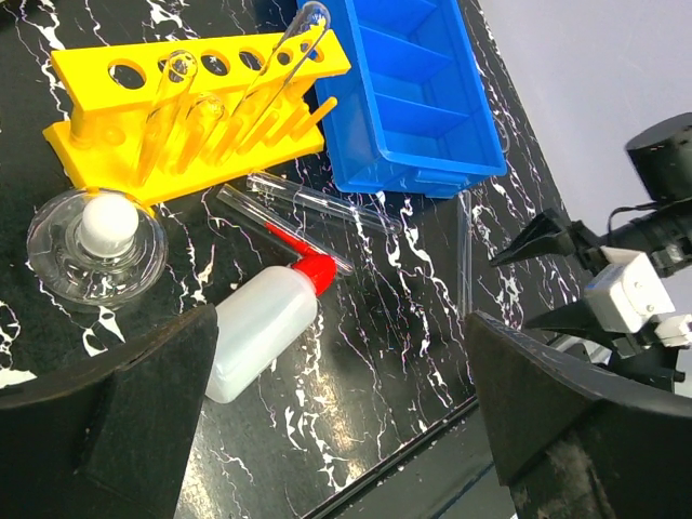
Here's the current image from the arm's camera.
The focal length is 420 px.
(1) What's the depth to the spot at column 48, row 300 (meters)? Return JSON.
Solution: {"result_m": 0.280}
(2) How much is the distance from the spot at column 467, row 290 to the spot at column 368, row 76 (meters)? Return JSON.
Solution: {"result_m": 0.280}
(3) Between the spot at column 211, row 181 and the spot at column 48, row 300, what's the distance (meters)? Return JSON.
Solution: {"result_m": 0.151}
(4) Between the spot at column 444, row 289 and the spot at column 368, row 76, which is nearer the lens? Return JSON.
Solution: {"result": "spot at column 368, row 76"}
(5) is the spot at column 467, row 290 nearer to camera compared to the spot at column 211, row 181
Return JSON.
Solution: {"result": false}
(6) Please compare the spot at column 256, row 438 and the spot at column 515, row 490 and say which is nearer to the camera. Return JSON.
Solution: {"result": "spot at column 515, row 490"}
